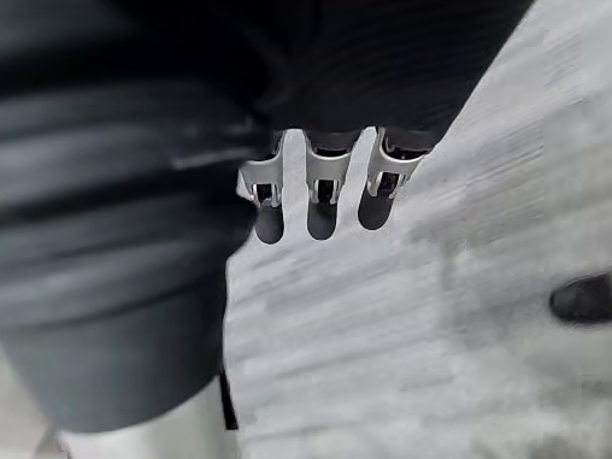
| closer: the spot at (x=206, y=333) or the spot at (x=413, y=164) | the spot at (x=206, y=333) |
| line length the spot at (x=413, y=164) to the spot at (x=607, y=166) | 50.2 cm |
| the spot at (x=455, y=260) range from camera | 57.1 cm |
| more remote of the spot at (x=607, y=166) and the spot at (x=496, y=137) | the spot at (x=496, y=137) |
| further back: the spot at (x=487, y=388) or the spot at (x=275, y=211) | the spot at (x=487, y=388) |
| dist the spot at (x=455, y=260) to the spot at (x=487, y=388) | 19.6 cm |
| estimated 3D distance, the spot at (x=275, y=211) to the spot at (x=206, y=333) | 9.4 cm |
